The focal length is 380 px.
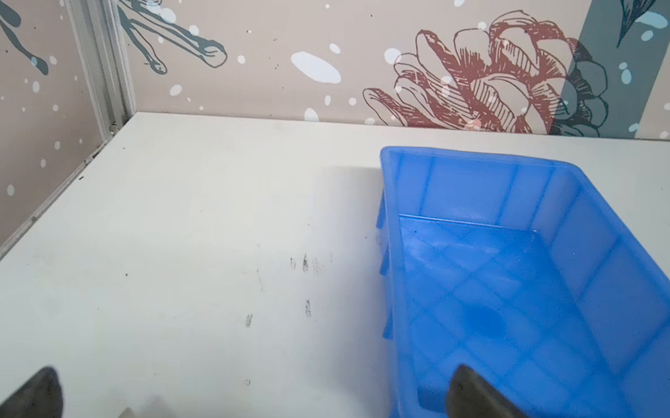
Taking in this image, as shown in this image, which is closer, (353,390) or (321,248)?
(353,390)

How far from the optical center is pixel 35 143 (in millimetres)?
354

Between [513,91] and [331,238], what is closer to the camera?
[331,238]

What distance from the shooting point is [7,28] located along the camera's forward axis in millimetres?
296

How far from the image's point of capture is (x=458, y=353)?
0.826ft

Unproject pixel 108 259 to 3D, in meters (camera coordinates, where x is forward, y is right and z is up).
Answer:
(0.272, -0.174, -0.037)

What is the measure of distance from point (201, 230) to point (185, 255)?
28mm

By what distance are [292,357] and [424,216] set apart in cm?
15.9

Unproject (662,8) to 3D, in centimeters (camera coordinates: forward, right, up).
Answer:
(45.3, 32.4, 19.5)

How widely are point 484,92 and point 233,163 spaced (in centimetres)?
31.1

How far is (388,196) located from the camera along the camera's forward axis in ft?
0.861

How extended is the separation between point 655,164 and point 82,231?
53.9 cm

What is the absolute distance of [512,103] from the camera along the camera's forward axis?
1.647ft

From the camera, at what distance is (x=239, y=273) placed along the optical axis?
0.280m

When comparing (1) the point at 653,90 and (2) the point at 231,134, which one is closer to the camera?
(2) the point at 231,134

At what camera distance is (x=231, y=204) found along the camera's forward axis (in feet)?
1.097

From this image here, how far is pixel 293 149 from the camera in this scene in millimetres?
413

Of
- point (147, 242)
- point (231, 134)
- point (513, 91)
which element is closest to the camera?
point (147, 242)

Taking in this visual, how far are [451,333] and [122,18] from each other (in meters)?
0.470

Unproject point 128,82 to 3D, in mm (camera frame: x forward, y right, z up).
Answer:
(463, -279, 161)

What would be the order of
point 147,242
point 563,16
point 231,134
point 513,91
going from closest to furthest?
point 147,242, point 231,134, point 563,16, point 513,91

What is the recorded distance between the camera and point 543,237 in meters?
0.333

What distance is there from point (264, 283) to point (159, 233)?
0.100 metres
